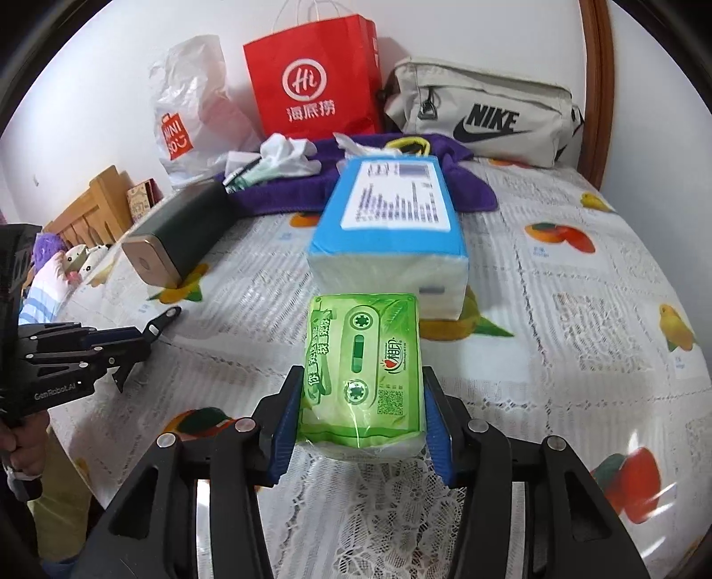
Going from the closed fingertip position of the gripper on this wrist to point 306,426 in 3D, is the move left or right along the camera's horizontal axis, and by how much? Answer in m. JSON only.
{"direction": "left", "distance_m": 0.022}

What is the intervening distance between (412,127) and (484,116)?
0.13 metres

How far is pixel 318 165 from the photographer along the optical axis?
363 millimetres

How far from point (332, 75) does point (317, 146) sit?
139mm

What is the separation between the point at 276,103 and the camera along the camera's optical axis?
400mm

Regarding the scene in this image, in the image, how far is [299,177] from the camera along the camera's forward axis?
341 millimetres

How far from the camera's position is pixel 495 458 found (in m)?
0.06

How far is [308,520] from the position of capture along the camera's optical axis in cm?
9.9

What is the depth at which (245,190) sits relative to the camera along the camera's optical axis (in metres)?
0.28

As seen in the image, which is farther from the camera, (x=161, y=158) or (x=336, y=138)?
(x=161, y=158)

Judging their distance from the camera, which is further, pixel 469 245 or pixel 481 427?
pixel 469 245

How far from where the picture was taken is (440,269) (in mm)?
142

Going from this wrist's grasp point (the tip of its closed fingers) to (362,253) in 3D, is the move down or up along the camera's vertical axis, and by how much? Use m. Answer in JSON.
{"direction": "up", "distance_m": 0.062}

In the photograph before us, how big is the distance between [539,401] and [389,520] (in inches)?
3.99

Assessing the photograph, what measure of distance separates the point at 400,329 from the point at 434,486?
3.09 inches

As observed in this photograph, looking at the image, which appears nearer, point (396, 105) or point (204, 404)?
point (204, 404)

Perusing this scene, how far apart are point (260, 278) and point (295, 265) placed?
33mm

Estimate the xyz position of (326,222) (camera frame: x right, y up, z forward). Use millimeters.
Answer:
(-22, 50, 163)

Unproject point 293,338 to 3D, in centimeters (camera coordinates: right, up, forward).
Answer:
(-4.5, -2.3, 17.6)

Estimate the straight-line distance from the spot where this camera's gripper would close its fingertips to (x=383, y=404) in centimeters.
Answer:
3.5

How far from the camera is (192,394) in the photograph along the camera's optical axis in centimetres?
15.1

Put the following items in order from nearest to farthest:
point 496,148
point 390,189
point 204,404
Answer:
point 204,404
point 390,189
point 496,148

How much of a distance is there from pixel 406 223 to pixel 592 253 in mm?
215

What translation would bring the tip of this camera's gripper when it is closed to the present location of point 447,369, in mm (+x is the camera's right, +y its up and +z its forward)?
(47, -1, 18)

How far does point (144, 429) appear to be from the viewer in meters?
0.13

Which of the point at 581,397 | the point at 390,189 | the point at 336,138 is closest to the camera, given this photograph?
the point at 581,397

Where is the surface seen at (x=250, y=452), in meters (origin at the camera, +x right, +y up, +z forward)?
(-0.033, -0.044, 0.068)
